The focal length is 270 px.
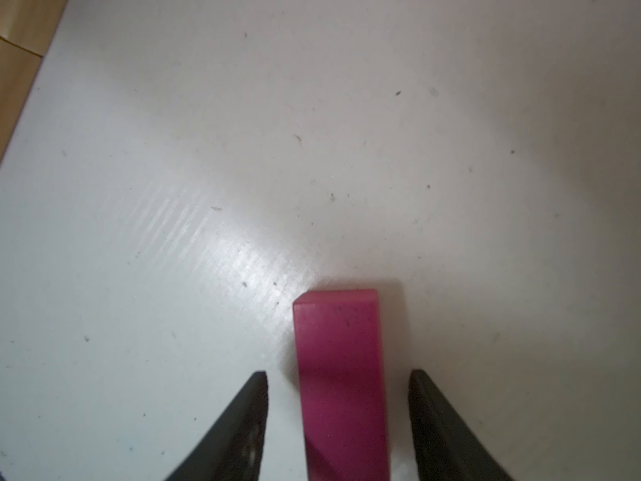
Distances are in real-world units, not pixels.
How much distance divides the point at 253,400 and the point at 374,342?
4.0 cm

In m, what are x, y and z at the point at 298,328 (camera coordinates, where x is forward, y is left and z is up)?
(0.088, 0.007, -0.026)

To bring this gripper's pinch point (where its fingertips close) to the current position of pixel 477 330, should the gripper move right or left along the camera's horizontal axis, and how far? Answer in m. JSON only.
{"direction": "right", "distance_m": 0.052}

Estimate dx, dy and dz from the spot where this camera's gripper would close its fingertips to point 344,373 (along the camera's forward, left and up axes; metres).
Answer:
(-0.010, -0.003, 0.010)

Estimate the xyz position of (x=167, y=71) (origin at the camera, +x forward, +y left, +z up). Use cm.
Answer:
(11.2, 6.3, 6.5)

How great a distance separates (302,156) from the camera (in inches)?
3.97

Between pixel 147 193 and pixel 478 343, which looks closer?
pixel 478 343

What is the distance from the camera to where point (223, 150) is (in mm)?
108

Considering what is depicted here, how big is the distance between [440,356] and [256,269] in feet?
0.25

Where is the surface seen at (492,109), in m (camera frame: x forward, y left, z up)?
(0.088, -0.058, 0.041)

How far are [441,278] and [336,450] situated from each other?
0.210 ft

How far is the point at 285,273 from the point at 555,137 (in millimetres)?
103

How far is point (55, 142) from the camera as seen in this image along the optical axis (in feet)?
0.42

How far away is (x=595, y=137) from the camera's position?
0.269 ft

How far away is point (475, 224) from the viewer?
0.09 m

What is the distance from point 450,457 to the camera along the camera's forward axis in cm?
6.5

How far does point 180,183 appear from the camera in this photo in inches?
4.49

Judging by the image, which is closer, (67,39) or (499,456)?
(499,456)

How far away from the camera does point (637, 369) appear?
8.5cm

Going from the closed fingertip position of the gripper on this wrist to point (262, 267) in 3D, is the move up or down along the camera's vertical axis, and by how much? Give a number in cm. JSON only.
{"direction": "up", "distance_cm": 3.9}

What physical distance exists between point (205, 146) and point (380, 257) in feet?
0.27

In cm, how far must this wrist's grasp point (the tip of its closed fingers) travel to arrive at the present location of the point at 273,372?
3.0

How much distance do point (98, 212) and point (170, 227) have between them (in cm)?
3.7

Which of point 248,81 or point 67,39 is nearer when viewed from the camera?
point 248,81

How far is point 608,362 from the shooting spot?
3.40 inches
